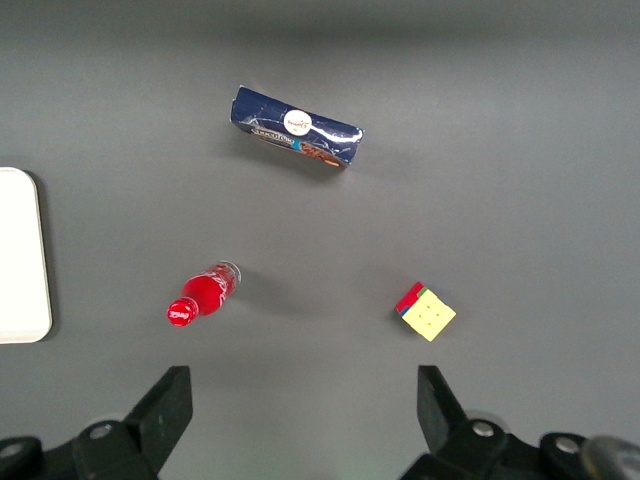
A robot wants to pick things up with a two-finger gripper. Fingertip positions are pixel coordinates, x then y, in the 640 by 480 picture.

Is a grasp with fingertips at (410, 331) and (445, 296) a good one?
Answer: Yes

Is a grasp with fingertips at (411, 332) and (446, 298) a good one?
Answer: Yes

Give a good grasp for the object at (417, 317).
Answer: [[404, 326], [438, 291]]

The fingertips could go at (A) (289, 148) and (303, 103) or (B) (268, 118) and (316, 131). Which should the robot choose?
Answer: A

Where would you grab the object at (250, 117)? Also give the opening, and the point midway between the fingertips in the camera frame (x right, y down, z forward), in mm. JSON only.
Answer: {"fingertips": [[290, 148], [305, 105]], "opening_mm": 56, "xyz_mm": [-33, -142, 481]}

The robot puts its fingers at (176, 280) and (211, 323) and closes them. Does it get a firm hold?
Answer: Yes

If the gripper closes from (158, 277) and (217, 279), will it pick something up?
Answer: No

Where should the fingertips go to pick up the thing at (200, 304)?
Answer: [[177, 286], [208, 318]]

